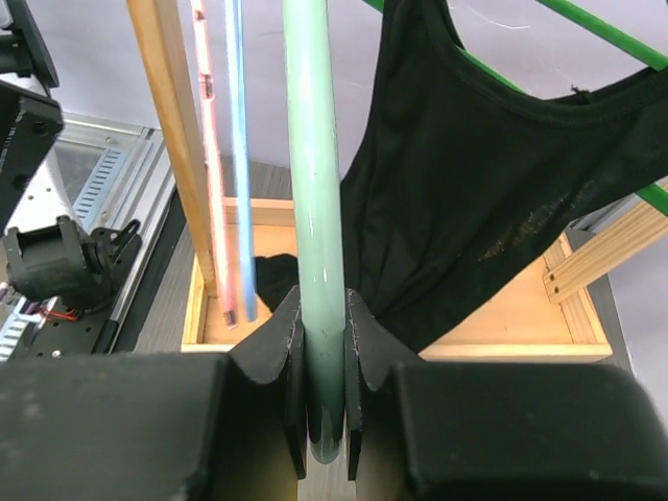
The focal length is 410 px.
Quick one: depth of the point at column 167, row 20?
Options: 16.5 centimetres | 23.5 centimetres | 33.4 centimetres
23.5 centimetres
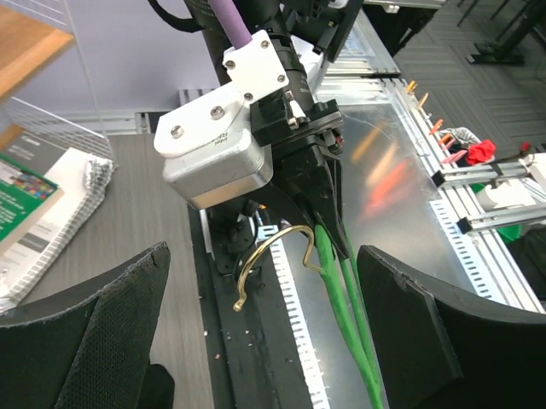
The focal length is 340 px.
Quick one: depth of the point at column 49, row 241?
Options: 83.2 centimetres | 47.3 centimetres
47.3 centimetres
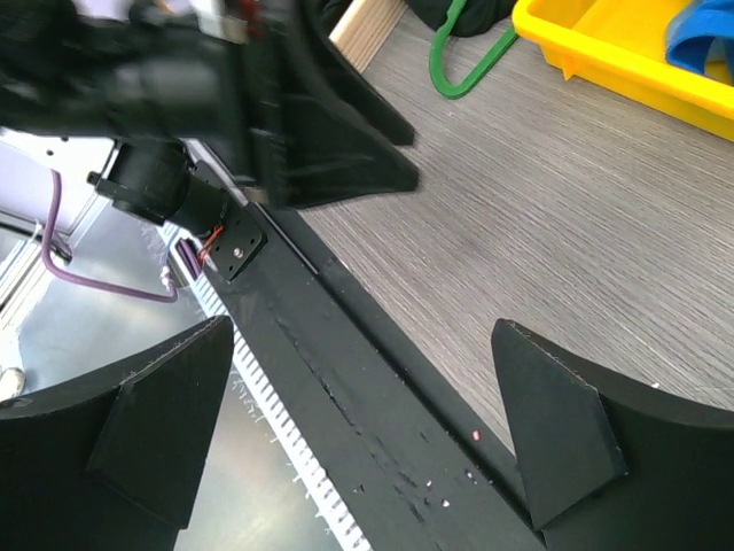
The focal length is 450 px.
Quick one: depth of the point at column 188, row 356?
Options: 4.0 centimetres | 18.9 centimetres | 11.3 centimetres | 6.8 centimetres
11.3 centimetres
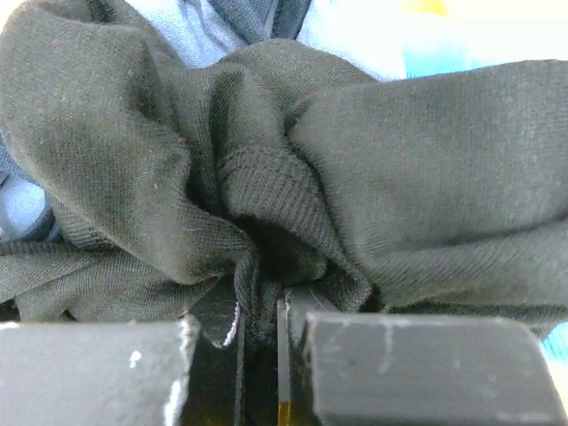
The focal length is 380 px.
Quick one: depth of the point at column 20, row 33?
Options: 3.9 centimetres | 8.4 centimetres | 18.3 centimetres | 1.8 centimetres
8.4 centimetres
